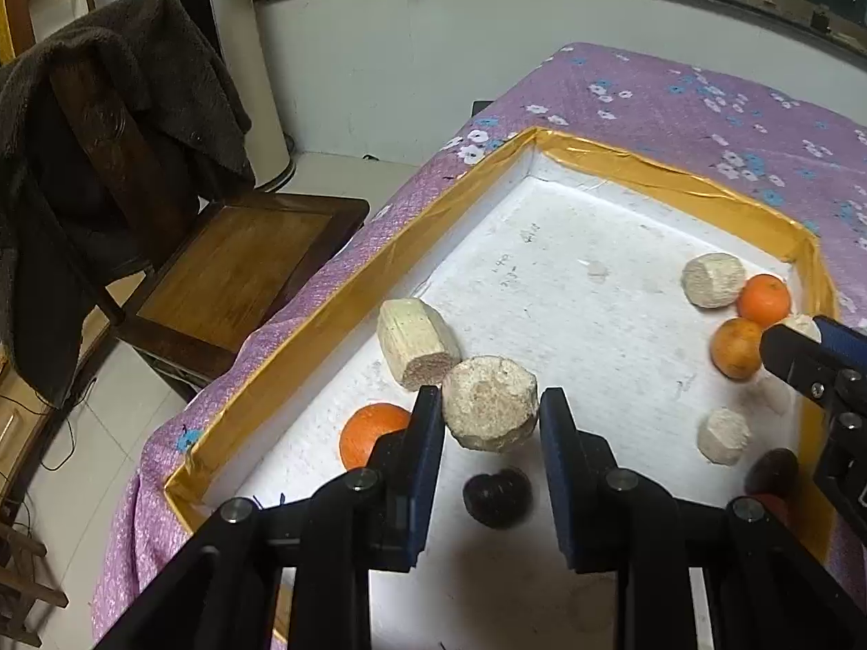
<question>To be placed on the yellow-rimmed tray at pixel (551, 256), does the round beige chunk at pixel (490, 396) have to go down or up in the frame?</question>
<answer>up</answer>
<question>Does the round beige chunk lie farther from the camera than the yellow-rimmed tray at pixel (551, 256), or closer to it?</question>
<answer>closer</answer>
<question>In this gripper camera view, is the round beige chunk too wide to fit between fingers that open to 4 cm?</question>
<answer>No</answer>
